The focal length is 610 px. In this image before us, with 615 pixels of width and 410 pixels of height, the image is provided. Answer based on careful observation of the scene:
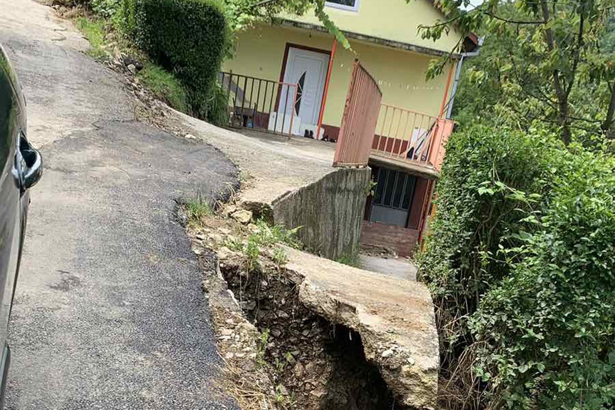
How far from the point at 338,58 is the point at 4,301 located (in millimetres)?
16866

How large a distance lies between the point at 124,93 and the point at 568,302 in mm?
6874

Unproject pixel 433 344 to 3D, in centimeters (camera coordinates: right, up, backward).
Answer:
(87, -96, -415)

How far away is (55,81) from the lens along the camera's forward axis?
824 cm

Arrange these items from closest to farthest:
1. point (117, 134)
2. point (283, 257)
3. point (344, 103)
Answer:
point (283, 257) → point (117, 134) → point (344, 103)

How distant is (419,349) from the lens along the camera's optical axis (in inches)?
159

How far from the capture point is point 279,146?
11.9 meters

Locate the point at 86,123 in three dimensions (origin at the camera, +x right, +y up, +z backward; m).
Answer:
(-2.54, 0.93, -6.95)

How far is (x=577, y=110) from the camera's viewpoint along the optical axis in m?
13.3

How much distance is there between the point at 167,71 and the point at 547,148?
7.25m

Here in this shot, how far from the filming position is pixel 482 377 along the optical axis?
14.3ft

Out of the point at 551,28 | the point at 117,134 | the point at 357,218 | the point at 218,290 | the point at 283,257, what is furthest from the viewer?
the point at 357,218

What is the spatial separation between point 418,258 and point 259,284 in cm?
261

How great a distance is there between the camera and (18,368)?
2.71 meters

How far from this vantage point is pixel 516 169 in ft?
16.3

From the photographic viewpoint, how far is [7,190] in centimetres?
145

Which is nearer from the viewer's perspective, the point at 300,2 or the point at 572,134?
the point at 572,134

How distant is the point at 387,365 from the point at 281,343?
78 cm

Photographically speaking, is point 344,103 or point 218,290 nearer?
point 218,290

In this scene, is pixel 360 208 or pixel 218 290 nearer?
pixel 218 290

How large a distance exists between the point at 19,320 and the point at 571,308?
315 centimetres

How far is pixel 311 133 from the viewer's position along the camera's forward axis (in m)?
17.7

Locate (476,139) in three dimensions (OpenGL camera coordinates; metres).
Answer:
(1.49, 0.58, -5.34)
